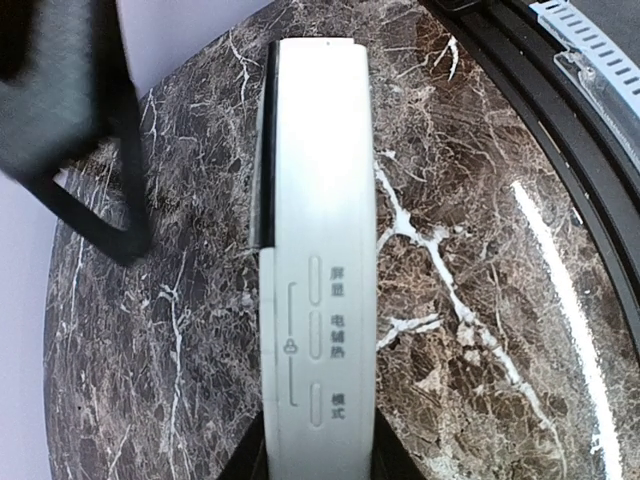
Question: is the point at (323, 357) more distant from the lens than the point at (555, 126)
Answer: no

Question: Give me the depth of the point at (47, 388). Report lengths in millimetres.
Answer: 398 millimeters

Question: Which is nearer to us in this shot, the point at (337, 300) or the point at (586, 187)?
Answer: the point at (337, 300)

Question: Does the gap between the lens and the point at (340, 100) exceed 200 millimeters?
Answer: no

